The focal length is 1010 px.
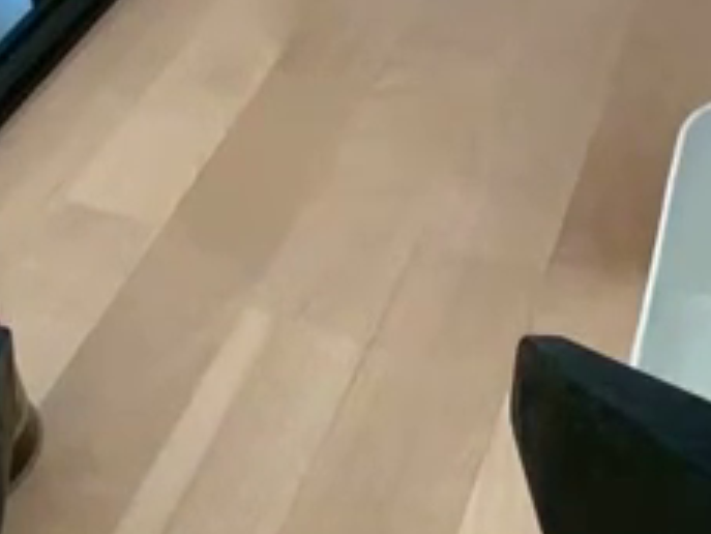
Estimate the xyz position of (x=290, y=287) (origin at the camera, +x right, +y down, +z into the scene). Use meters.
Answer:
(-0.025, 0.007, 0.375)

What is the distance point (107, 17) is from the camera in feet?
1.61

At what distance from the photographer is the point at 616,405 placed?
0.09m

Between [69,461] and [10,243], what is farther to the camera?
[10,243]

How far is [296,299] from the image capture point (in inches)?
14.64

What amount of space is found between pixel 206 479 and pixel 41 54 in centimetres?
23.8

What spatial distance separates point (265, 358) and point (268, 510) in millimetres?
58

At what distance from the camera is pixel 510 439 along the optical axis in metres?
0.34

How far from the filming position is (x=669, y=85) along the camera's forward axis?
453mm

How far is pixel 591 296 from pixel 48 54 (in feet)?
0.87

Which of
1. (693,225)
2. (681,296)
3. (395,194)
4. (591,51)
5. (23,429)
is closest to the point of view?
(23,429)

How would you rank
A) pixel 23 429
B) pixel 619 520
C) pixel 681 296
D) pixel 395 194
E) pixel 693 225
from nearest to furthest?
pixel 619 520 → pixel 23 429 → pixel 693 225 → pixel 681 296 → pixel 395 194

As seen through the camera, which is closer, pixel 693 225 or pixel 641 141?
pixel 693 225

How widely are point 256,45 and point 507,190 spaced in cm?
14.4

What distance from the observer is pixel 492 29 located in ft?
1.57

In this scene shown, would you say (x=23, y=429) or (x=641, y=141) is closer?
(x=23, y=429)

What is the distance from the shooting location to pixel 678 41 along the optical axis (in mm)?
473

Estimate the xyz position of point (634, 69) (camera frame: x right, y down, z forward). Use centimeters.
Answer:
(11.7, -8.6, 46.0)

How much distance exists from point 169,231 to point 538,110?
0.541 feet

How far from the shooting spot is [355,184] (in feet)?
1.35

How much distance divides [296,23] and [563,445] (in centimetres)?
41.1

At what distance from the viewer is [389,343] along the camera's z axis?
0.36 meters

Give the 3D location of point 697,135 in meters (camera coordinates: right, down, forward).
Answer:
(0.096, -0.039, 0.313)
